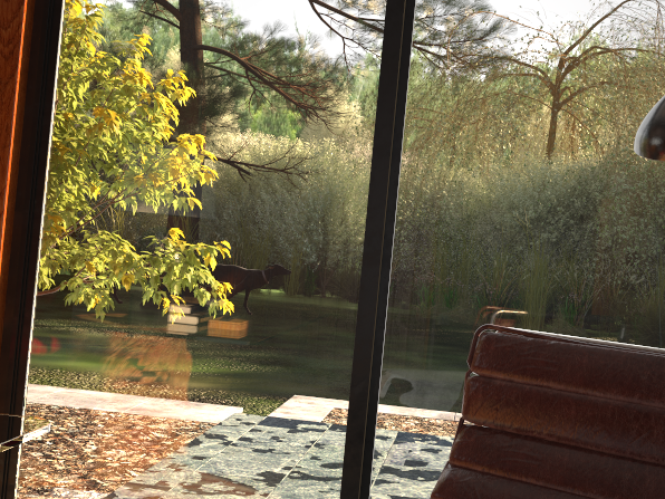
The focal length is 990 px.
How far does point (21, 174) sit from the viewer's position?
9.91 feet

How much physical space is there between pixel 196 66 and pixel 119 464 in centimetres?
121

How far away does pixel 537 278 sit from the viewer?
9.35ft

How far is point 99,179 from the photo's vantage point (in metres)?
3.01

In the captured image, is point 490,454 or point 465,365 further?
point 465,365

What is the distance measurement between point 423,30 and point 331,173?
1.65 ft

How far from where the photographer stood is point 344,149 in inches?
114

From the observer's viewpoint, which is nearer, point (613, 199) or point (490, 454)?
point (490, 454)

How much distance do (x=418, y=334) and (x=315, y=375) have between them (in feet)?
1.07

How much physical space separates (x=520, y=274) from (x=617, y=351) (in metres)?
0.65

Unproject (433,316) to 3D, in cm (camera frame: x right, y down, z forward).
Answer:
(30, 20, 290)

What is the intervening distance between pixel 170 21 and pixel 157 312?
866 millimetres

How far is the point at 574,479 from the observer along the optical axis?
7.15 feet

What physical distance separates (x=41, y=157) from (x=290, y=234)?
31.3 inches

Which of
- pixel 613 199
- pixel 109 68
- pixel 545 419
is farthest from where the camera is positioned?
pixel 109 68

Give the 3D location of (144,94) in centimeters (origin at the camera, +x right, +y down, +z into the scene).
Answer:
(-56, -46, 298)

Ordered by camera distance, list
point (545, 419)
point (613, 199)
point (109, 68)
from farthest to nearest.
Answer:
point (109, 68) → point (613, 199) → point (545, 419)

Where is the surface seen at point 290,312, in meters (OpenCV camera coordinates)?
(-0.12, 0.18, 2.92)

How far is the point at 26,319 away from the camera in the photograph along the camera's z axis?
3.03 metres

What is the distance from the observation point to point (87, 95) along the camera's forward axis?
3010mm

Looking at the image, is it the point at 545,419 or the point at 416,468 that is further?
the point at 416,468

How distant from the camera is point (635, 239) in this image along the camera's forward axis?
2.81m

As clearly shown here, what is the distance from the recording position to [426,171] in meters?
2.90
